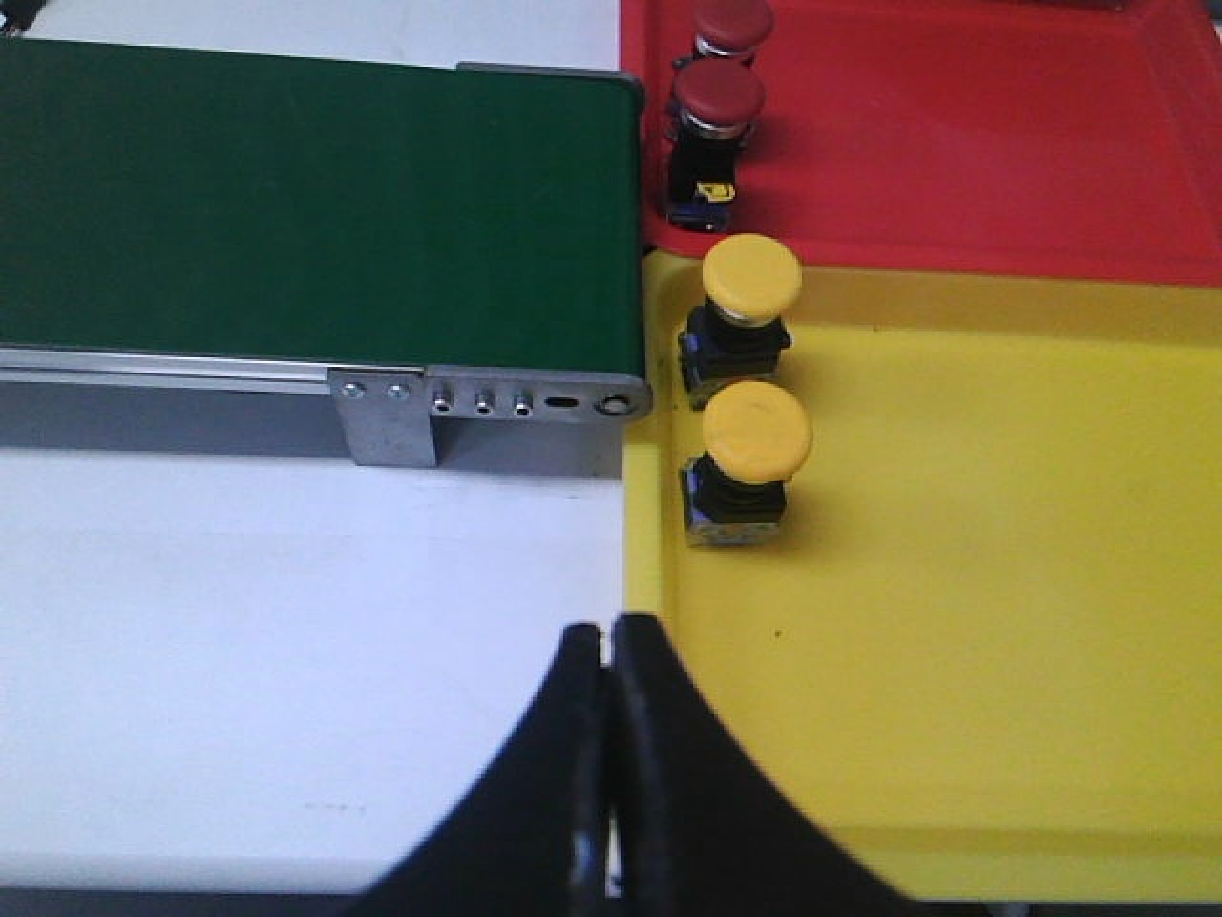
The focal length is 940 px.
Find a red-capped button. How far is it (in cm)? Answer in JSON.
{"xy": [718, 90], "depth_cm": 39.1}
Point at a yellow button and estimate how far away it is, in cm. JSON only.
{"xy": [757, 428], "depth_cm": 31.5}
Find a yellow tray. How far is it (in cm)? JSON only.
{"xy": [965, 658], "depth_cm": 35.7}
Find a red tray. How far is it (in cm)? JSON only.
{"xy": [1037, 138], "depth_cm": 50.2}
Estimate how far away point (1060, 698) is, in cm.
35.2
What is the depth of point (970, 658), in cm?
35.8
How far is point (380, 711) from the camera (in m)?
0.34
